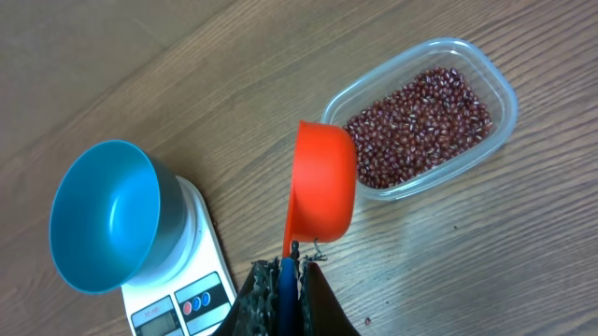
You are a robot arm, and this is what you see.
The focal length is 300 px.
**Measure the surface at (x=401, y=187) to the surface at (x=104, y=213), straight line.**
approx. 37.3 centimetres

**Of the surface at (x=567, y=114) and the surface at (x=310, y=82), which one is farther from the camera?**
the surface at (x=310, y=82)

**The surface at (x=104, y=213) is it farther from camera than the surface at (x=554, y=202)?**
yep

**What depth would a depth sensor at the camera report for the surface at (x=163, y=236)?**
approx. 31.5 centimetres

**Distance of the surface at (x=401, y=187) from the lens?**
approx. 25.8 centimetres

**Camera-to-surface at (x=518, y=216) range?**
approx. 28.6 centimetres

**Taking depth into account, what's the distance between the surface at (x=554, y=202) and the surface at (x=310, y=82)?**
approx. 28.8 centimetres

